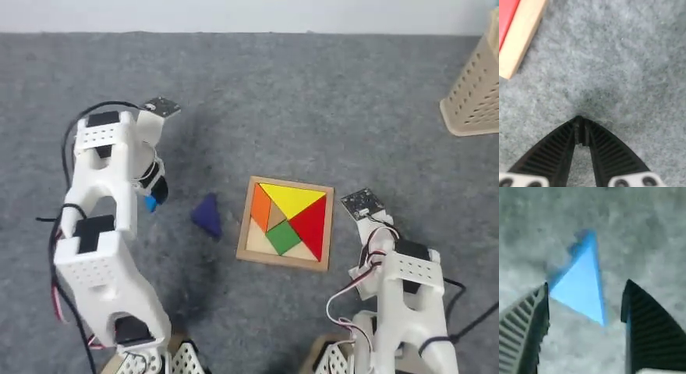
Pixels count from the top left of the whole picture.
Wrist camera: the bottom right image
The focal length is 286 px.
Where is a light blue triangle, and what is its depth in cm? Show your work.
Pixel: (581, 281)
Edge pixels: (548, 284), (601, 276)
Span in the image = sqrt((601 - 548)^2 + (284 - 276)^2) = 54 px
Physical span: about 2.4 cm
Distance from the camera = focal length * physical span / span in the image = 286 * 2.4 / 54 = 12.7 cm
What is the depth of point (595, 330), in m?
0.144
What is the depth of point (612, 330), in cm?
14.5
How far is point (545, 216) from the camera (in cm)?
11.4
